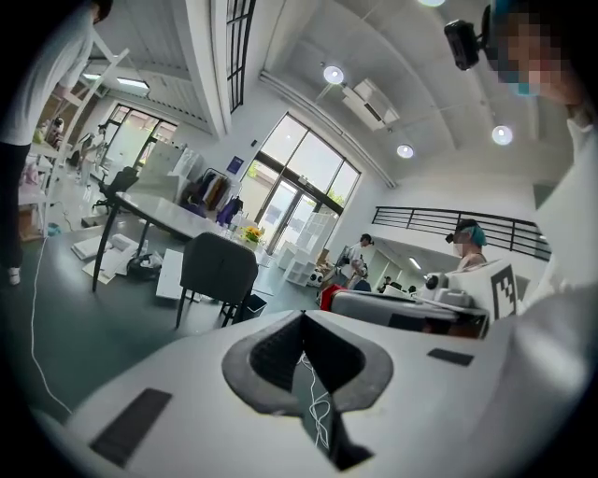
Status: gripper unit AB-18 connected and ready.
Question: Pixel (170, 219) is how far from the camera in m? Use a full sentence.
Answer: Pixel (170, 219) lies at roughly 0.68 m from the camera.

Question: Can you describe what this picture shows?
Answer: A wide fisheye view of a bright, high-ceilinged workspace with tables, chairs, several people and large windows, seen from just behind a dark gripper.

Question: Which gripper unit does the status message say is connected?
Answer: Unit AB-18.

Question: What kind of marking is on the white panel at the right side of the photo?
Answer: It has a blocky black marker pattern, like a fiducial tag.

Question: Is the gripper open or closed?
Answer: The gripper's jaws look closed, with their tips together.

